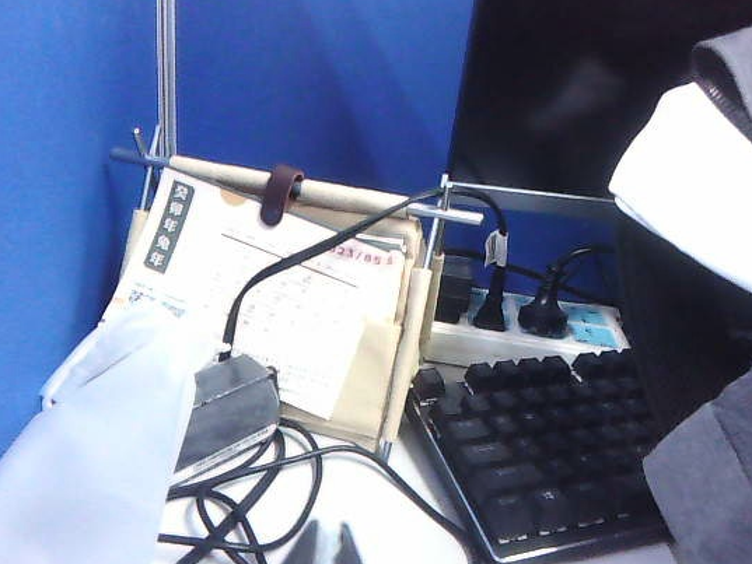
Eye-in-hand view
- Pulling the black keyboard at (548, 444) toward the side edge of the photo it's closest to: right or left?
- right
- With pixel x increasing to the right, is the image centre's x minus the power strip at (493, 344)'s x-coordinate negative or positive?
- negative
